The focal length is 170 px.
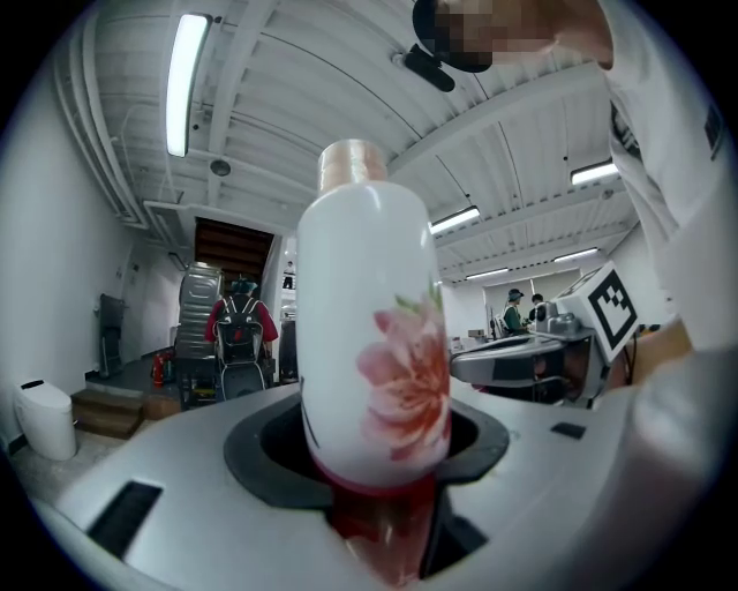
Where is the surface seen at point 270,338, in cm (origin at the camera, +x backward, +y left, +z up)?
(-150.0, 90.3, -38.8)

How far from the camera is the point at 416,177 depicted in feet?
6.131

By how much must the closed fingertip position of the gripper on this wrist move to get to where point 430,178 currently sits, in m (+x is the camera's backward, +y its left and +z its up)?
(-1.755, -0.787, 1.538)

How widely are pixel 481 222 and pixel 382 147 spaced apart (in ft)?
7.317

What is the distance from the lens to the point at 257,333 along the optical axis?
130.6 centimetres

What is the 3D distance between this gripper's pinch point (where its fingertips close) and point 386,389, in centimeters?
7.0

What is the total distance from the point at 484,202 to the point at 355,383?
3.172m

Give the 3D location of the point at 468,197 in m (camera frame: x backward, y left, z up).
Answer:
(-2.119, -1.469, 1.436)

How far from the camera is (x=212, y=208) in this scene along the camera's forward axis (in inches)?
69.43

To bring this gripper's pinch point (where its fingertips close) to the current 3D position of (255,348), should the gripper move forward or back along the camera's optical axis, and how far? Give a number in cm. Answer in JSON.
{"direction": "forward", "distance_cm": 115.8}

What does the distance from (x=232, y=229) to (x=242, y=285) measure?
174.9 cm

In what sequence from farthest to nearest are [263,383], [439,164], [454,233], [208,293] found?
[454,233] > [208,293] > [439,164] > [263,383]

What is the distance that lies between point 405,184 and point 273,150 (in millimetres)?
1589

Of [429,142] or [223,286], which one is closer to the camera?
[429,142]

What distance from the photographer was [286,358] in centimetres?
261.5

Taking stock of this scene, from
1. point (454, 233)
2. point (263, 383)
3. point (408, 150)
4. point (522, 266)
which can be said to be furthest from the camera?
point (522, 266)

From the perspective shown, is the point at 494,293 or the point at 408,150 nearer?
the point at 408,150

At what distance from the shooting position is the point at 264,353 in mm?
1370

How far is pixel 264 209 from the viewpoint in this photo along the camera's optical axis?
88.41 inches

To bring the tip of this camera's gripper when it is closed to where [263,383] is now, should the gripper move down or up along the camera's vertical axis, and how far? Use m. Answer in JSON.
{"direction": "down", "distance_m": 0.664}

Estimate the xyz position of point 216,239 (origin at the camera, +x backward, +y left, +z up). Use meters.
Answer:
(-2.337, 2.538, 0.978)

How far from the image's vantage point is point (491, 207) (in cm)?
226.4

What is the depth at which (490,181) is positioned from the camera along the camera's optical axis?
1772 mm

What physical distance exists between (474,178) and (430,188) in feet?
1.940

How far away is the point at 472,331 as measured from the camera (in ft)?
17.911

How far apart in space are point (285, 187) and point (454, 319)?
6.170 meters

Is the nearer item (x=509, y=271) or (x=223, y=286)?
(x=223, y=286)
